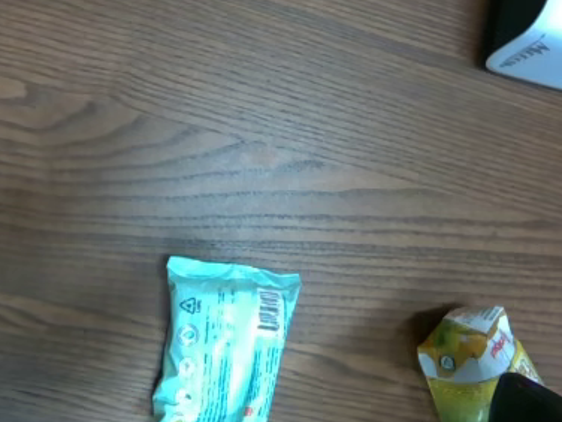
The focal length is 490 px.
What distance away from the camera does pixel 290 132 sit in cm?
31.7

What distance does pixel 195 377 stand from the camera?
10.90 inches

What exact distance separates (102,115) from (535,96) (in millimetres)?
303

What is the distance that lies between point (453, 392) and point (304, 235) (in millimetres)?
132

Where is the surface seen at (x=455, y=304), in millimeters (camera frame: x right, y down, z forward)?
(121, 66, 353)

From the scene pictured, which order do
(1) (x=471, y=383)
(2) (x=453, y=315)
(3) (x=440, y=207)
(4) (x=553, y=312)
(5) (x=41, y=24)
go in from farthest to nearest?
1. (4) (x=553, y=312)
2. (3) (x=440, y=207)
3. (2) (x=453, y=315)
4. (1) (x=471, y=383)
5. (5) (x=41, y=24)

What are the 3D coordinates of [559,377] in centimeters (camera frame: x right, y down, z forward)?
(20.7, 12.5, 37.9)

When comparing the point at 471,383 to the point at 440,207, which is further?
the point at 440,207

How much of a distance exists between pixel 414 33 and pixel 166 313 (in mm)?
248

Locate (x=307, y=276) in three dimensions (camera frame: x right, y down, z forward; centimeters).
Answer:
(1.6, 4.3, 32.1)

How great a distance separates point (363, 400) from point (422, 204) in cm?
13.9

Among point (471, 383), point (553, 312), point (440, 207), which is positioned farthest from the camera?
point (553, 312)

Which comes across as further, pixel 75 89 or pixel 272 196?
pixel 272 196

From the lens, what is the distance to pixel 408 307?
34.2 cm

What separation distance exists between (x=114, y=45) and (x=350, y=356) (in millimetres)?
250

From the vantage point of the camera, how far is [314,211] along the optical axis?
322mm

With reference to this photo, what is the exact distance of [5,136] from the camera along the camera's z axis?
0.267 m

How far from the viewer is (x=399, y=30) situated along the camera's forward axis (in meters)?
0.339

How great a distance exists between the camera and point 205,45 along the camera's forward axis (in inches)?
11.86

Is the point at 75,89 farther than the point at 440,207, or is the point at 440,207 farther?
the point at 440,207

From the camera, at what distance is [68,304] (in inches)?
10.92

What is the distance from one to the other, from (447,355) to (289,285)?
0.106m

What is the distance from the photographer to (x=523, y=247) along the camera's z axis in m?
0.369
